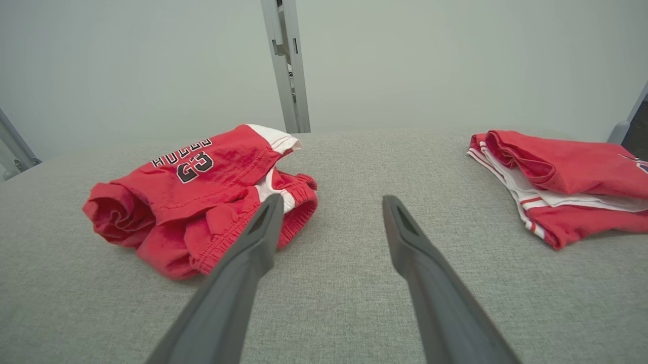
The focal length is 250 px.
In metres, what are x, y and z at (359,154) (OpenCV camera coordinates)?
(0.051, -0.036, 0.354)

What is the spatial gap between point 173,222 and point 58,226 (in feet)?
0.693

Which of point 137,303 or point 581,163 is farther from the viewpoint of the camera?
point 581,163

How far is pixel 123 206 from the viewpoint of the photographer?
197 mm

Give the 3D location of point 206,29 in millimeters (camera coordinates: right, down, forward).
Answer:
(-298, -388, 628)

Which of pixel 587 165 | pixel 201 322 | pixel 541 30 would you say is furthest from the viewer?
pixel 541 30

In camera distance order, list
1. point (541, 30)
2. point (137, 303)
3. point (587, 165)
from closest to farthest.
point (137, 303)
point (587, 165)
point (541, 30)

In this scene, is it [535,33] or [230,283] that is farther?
[535,33]

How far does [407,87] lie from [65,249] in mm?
738

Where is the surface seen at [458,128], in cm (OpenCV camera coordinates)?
(23.1, -9.0, 42.2)

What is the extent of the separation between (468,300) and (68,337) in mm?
278

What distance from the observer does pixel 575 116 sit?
2.251 feet

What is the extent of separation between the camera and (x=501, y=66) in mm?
634

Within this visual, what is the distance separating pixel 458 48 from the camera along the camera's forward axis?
62.1 centimetres

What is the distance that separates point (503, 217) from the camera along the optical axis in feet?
0.771

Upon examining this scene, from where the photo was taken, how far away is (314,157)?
1.165ft

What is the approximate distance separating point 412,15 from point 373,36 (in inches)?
3.88

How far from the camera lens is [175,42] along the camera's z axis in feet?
2.132

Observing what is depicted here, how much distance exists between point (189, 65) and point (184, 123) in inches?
6.98

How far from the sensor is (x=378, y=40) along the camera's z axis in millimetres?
623

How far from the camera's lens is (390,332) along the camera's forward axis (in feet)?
0.539

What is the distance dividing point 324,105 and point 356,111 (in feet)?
0.308
